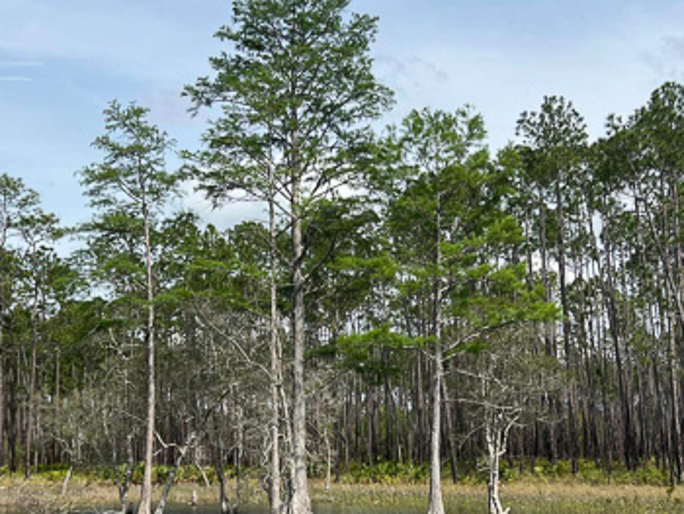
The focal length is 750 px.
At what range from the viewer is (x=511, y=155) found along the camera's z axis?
2548 centimetres

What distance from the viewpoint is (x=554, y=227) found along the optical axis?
4445 cm

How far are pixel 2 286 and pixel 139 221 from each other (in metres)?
25.9

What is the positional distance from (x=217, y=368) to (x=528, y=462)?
24170mm

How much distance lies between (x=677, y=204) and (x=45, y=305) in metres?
41.5

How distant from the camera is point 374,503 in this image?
110 feet

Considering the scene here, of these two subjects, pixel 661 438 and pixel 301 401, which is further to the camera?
pixel 661 438

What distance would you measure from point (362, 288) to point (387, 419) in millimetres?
27246

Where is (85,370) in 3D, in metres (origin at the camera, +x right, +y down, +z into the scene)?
(-18.82, 8.40, 54.58)

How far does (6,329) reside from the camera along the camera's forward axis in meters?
54.2

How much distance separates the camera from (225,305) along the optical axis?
3058 cm

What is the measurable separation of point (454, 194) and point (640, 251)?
23.5m

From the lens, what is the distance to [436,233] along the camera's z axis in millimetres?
26543

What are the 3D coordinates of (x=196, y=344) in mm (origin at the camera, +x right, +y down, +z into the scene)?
(-6296, 3863, 32262)

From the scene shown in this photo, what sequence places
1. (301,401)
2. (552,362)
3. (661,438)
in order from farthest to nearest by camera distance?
(661,438) → (552,362) → (301,401)

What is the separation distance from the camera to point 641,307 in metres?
51.9

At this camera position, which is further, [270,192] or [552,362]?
[552,362]

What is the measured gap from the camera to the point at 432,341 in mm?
27247

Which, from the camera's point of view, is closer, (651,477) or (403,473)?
(651,477)

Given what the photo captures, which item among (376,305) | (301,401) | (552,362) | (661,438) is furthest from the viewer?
(376,305)

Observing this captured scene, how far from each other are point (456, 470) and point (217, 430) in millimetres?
17132

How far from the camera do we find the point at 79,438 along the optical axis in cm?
3745

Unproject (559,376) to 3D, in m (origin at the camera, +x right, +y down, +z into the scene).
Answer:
(9.96, 5.48, 33.55)
